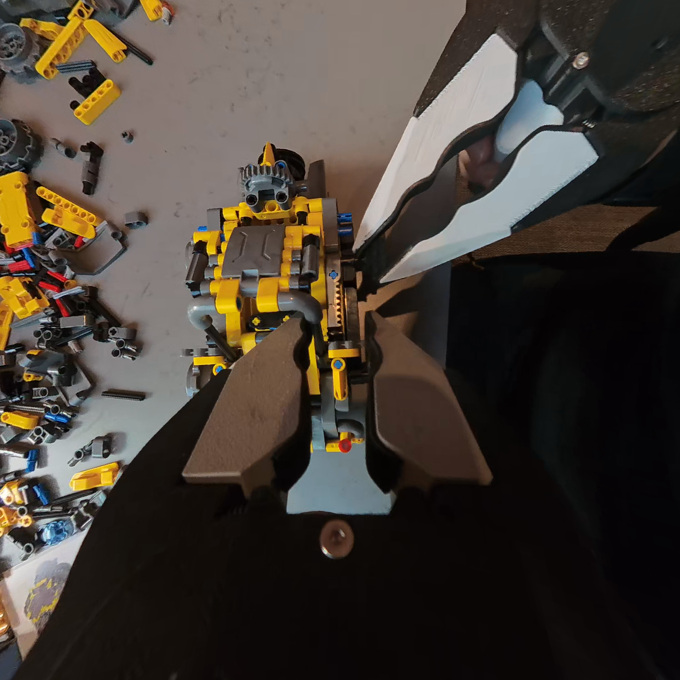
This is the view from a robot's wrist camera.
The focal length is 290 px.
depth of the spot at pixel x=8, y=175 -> about 0.223 m
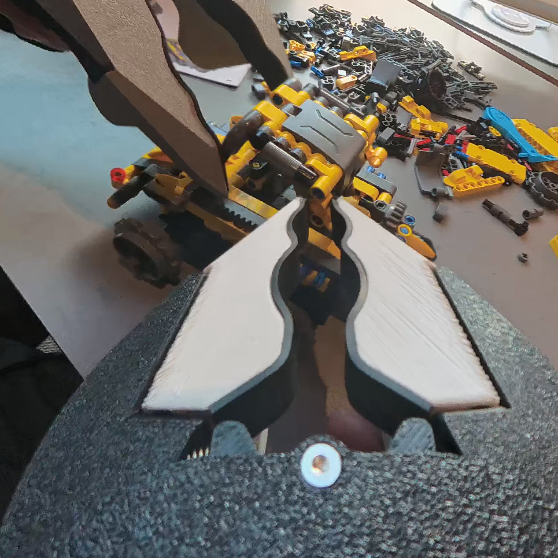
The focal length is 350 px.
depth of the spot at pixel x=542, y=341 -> about 0.215 m
